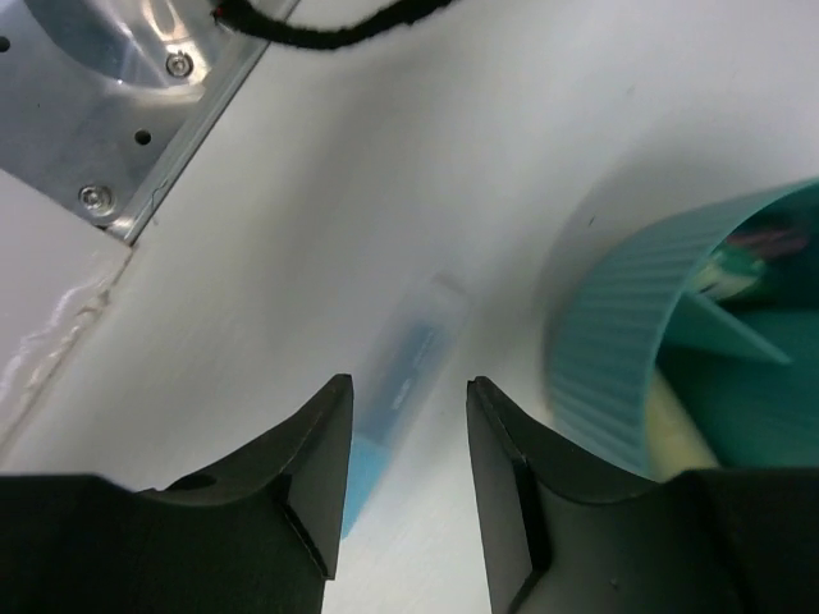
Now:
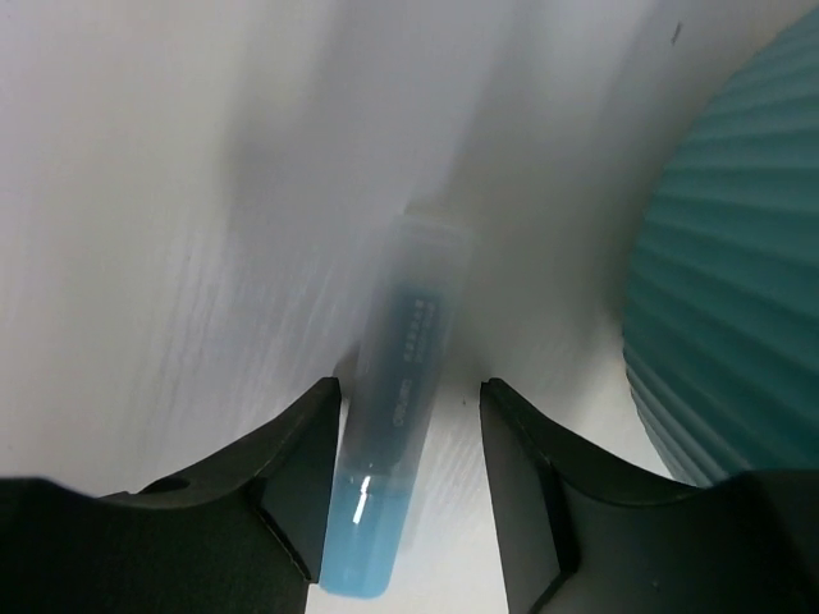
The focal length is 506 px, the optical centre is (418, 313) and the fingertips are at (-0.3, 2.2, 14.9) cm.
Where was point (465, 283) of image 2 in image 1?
[461, 323]
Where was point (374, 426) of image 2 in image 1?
[374, 409]
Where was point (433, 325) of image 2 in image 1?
[436, 347]
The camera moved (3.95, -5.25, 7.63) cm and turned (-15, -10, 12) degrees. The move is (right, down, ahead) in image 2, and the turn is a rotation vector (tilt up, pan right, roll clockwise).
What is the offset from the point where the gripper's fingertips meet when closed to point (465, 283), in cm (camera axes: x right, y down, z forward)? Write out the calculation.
Same point in image 1: (461, 323)
Lens distortion: small
Corrected for the turn = (461, 323) rotated by (15, 10, -12) degrees = (542, 167)
Shift in y = 167 - 283 = -116 px
Pixels from centre = 167 - 313 = -146 px
Depth = (focal length × move down - pixels from centre × move ahead) / shift = (506 × (-5.25) - (-146) × 7.63) / (-116) = (-2656.5 - (-1113.98)) / (-116) = -1542.52 / (-116) = 13.3 cm
Right of the camera = (x - centre x) × depth / focal length = (465 - 418) × 13.3 / 506 = 1.2 cm
Down from the camera = (y - centre y) × depth / focal length = (283 - 313) × 13.3 / 506 = -0.8 cm
Offset = (right, down, depth) - fingertips = (1.2, -0.8, 13.3) - (-0.3, 2.2, 14.9) = (1.5, -3.0, -1.6) cm
Would the fingertips close on that exact spot? no
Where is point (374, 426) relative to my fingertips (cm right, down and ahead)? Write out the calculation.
Same point in image 1: (374, 409)
Lens distortion: small
Corrected for the turn = (374, 409) rotated by (15, 10, -12) degrees = (469, 274)
Shift in y = 274 - 426 = -152 px
Pixels from centre = 274 - 313 = -39 px
Depth = (focal length × move down - pixels from centre × move ahead) / shift = (506 × (-5.25) - (-39) × 7.63) / (-152) = (-2656.5 - (-297.57)) / (-152) = -2358.93 / (-152) = 15.5 cm
Right of the camera = (x - centre x) × depth / focal length = (374 - 418) × 15.5 / 506 = -1.3 cm
Down from the camera = (y - centre y) × depth / focal length = (426 - 313) × 15.5 / 506 = 3.5 cm
Offset = (right, down, depth) - fingertips = (-1.3, 3.5, 15.5) - (-0.3, 2.2, 14.9) = (-1.0, 1.3, 0.6) cm
Would the fingertips close on that exact spot? maybe
